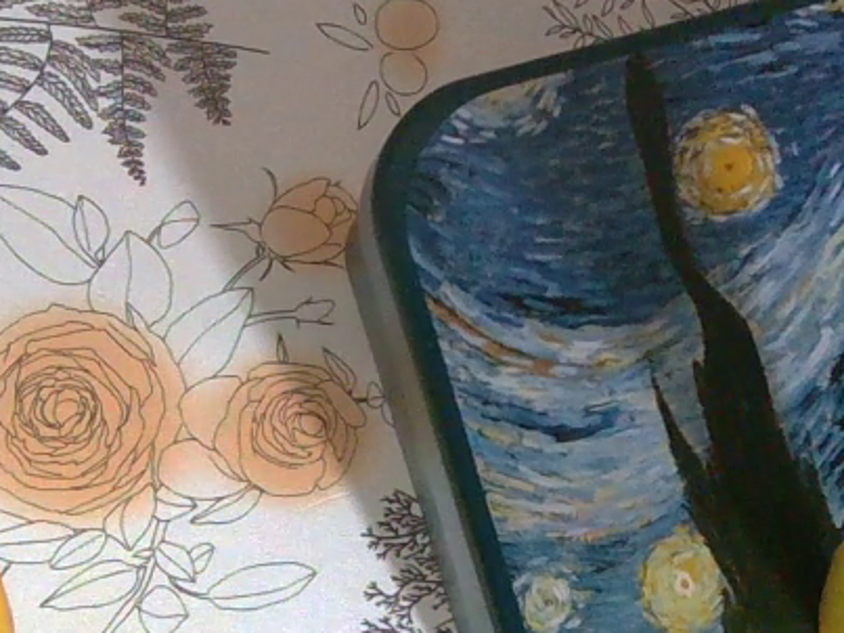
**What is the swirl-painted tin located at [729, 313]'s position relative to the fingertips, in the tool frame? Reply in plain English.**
Should be 3.6 cm to the right, 3.0 cm up and 1.3 cm forward.

